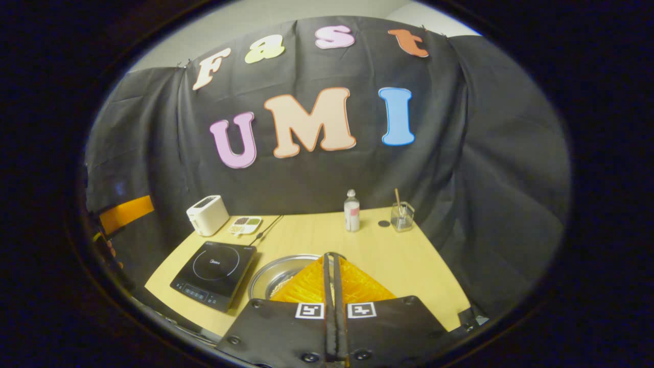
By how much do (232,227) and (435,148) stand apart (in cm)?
113.2

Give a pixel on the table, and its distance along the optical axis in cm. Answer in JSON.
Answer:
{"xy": [409, 260], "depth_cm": 44.2}

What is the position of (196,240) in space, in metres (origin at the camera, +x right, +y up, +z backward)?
(-0.676, -0.310, -0.607)

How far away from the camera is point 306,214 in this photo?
0.850 m

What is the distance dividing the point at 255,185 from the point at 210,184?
0.307 meters

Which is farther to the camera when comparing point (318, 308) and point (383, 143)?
point (383, 143)

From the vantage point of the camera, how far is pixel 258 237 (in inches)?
25.02

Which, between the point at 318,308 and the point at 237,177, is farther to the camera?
the point at 237,177

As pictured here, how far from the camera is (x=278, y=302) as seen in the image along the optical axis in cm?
6.3

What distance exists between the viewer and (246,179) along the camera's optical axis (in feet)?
2.478

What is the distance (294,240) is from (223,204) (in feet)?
1.702

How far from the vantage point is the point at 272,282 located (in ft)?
1.306

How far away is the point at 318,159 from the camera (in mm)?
723

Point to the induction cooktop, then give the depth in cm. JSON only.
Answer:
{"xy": [214, 273], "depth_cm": 36.9}

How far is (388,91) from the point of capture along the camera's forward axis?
58.6 cm

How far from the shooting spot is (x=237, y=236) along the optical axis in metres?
0.678

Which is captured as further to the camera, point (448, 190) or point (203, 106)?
point (448, 190)

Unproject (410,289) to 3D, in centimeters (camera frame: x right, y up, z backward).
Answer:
(22.8, -31.8, -32.9)

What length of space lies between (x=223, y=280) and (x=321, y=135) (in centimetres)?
72.6
